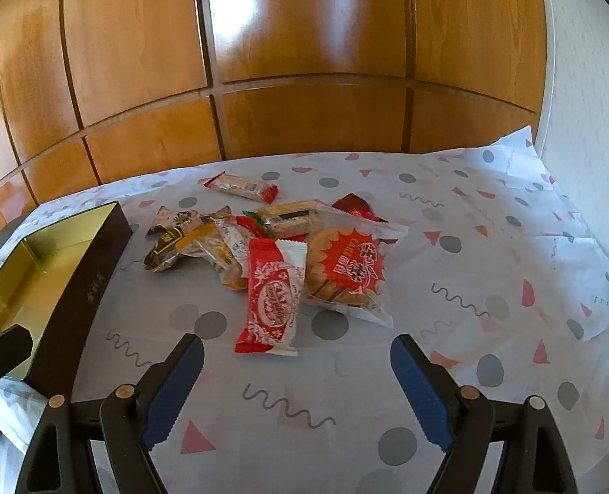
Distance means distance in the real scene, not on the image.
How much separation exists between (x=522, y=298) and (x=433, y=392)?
9.87 inches

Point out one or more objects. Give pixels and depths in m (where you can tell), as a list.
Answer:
- long bar (240,187): 0.379 m
- white tablecloth (497,305): 0.216 m
- gold-lined tin (41,262)
- brown chocolate pack (169,244): 0.265 m
- white wall (597,109)
- red wafer pack (274,297): 0.196 m

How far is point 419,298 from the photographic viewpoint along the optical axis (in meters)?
0.234

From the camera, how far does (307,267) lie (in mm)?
213

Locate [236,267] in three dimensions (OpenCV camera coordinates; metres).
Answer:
(-0.061, 0.018, 0.234)

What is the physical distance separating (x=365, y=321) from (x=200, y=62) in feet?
1.742

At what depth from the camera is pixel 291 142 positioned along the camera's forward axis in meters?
0.524

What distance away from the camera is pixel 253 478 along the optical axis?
4.69 inches

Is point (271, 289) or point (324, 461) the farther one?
point (271, 289)

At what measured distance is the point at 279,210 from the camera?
298 mm

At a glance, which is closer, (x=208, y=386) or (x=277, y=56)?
(x=208, y=386)

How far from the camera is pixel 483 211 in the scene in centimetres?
35.0

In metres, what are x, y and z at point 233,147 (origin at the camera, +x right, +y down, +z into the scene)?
(-0.149, -0.214, 0.530)

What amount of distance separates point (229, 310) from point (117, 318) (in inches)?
4.88

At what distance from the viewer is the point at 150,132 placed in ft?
1.612

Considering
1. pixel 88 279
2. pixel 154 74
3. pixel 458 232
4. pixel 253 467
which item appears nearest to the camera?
pixel 253 467

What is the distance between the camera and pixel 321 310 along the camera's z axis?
0.229 m

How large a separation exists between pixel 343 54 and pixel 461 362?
51.3 cm
